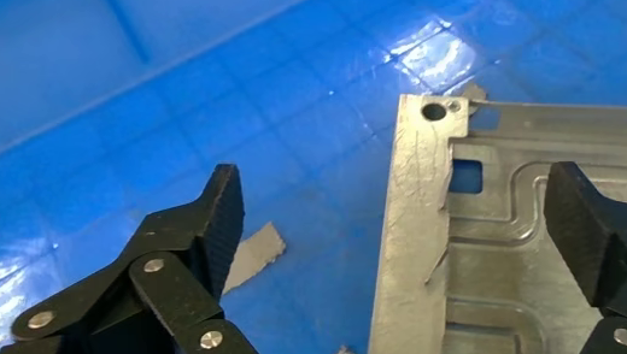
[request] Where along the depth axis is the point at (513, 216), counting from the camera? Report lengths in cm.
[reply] Close to 22.7 centimeters.
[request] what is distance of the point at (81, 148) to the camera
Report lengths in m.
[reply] Its depth is about 0.309 meters.
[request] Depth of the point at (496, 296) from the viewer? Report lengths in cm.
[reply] Depth: 20.9 centimeters.
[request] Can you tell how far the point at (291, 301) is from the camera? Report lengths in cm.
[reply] 23.1 centimeters or so.
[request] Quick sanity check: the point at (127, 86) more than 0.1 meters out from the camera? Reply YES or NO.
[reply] YES
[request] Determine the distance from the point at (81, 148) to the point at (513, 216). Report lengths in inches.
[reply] They're about 9.3 inches apart.
